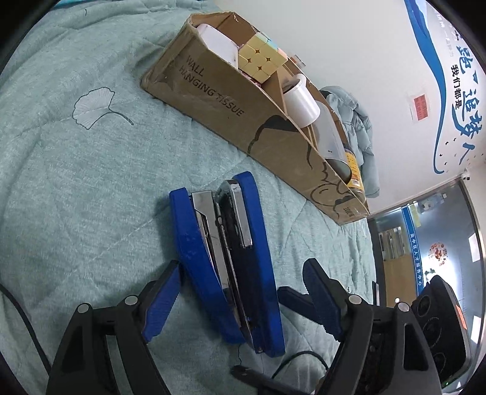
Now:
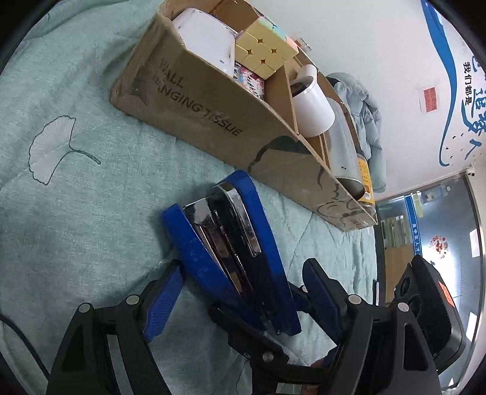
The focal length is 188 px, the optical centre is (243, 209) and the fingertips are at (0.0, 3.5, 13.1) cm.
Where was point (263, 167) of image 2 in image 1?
[261, 145]
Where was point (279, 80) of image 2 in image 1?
[273, 82]
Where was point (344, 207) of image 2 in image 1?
[335, 191]
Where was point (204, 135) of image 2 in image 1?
[214, 115]
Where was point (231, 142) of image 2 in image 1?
[235, 122]
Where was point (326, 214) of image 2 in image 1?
[319, 201]
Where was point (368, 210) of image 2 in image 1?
[359, 196]
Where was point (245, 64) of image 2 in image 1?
[245, 70]
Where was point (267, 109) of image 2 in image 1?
[262, 93]
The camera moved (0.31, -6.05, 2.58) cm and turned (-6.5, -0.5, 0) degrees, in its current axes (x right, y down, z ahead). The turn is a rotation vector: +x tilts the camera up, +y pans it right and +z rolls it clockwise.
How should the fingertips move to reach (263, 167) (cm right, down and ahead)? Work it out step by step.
Same point in image 1: (261, 145)
Lens distortion: small
Without the rotation = (261, 145) rotated by (6.5, 0.5, 0) degrees = (264, 120)
Shift in y = 120 - 167 = -47 px
Pixels from centre = 120 - 209 = -89 px
Depth = (focal length * move down - pixels from centre * move ahead) / shift = (188 * (-6.05) - (-89) * 2.58) / (-47) = (-1137.4 - (-229.62)) / (-47) = -907.78 / (-47) = 19.3 cm
Right of the camera: about 2.1 cm
Down from the camera: about -4.5 cm
Offset = (right, down, depth) - fingertips = (2.1, -4.5, 19.3) - (0.0, 3.5, 13.1) = (2.1, -8.0, 6.2) cm
Between the fingers? no
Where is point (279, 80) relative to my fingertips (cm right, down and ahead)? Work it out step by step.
Same point in image 1: (273, 82)
Lens distortion: too large to triangulate
Depth: about 18.9 cm
Right of the camera: about 4.5 cm
Down from the camera: about -16.0 cm
Offset = (right, down, depth) - fingertips = (4.5, -16.0, 18.9) - (0.0, 3.5, 13.1) = (4.5, -19.5, 5.8) cm
Between the fingers? no
